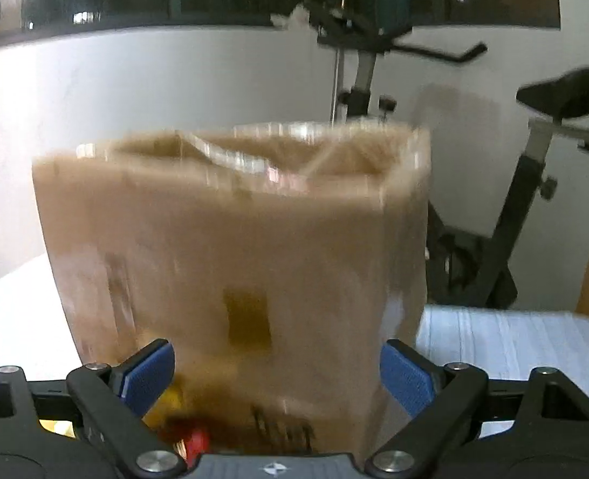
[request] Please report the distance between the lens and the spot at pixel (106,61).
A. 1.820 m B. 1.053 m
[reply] B
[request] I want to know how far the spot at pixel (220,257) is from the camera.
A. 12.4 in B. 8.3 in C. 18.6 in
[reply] B
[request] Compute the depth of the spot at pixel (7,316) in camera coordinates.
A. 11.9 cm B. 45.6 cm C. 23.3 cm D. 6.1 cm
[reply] B
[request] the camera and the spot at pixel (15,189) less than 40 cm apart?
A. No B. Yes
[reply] A
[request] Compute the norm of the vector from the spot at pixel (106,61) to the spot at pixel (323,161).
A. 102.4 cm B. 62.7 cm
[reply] A
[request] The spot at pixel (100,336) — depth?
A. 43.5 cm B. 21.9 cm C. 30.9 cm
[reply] C
